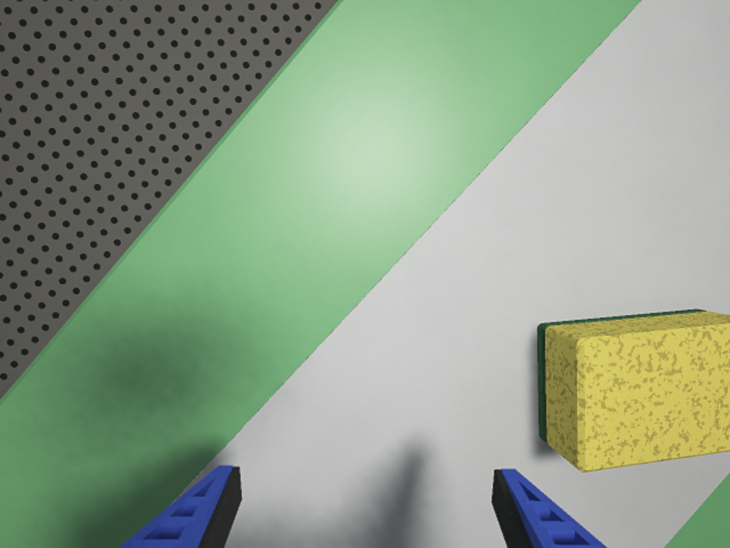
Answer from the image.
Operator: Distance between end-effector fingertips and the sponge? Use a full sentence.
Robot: Measured at the fingertips, my distance to the sponge is 11.7 centimeters.
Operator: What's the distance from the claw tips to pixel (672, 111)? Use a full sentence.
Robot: The Euclidean distance from the gripper fingertips to pixel (672, 111) is 21.2 centimeters.
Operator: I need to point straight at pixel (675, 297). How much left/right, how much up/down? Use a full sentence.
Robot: Relative to where the gripper currently aims, pixel (675, 297) lies 14.9 centimeters right and 3.4 centimeters up.
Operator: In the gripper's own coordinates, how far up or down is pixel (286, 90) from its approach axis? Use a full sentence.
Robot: Aligning the fingers with pixel (286, 90), as seen in the wrist camera, takes a vertical move of 12.6 centimeters up.
